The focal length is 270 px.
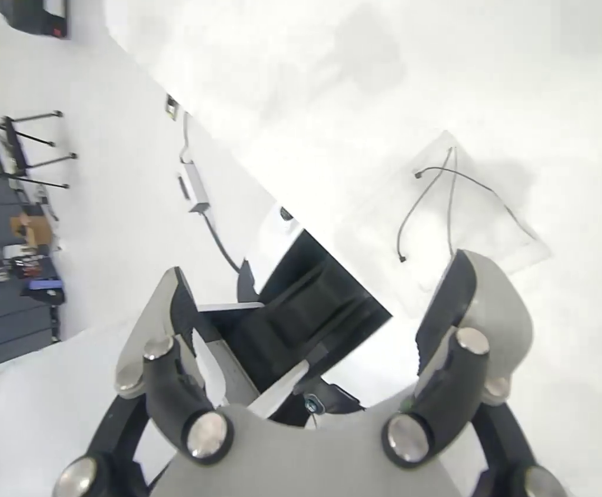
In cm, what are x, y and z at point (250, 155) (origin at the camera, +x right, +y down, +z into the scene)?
(-5.9, -11.1, 31.5)

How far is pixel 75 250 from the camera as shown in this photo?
3.167m

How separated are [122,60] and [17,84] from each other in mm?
2410

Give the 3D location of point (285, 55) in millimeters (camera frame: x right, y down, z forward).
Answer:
(-15, -192, 261)

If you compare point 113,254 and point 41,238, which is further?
point 41,238

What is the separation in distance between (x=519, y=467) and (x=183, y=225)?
1836 millimetres

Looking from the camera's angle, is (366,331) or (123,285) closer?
(366,331)

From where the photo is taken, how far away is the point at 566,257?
0.163 meters

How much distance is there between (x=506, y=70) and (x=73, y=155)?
3.451 meters

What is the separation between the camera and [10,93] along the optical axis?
3154 mm

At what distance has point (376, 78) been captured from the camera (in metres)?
0.212

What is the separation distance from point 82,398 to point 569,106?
1.490 ft

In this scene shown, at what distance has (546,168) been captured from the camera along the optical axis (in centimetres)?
16.1

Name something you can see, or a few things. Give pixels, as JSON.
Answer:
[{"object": "clear bag", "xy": [490, 218]}]

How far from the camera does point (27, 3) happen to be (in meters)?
1.829

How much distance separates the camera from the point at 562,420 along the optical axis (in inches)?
7.10

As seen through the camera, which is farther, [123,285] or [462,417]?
[123,285]

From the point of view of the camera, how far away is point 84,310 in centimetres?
337.6
